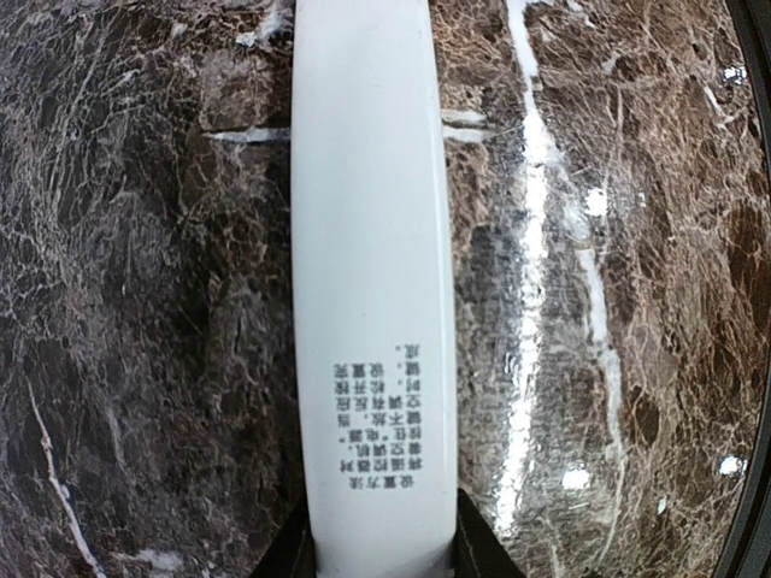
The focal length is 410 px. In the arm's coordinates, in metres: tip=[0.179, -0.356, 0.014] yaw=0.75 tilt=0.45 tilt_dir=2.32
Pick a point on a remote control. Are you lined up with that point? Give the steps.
Remote control: at (374, 241)
Spot straight below the gripper: (385, 509)
Gap right in the image ≈ -0.001 m
Gap up in the image ≈ 0.062 m
Image right, in the arm's axes = (cos(yaw), sin(yaw)) = (cos(0.75), sin(0.75)) = (0.732, 0.682)
Image up, in the arm's axes = (-sin(yaw), cos(yaw)) = (-0.682, 0.732)
Move = gap right × image right + gap up × image up = -0.001 × (0.732, 0.682) + 0.062 × (-0.682, 0.732) = (-0.043, 0.045) m
Goal = tip + move = (0.179, -0.356) + (-0.043, 0.045) = (0.136, -0.311) m
Length of the move = √((-0.043)² + 0.045²) = 0.062 m
Lined up (within 0.02 m)? 0.062 ≥ 0.02, so no
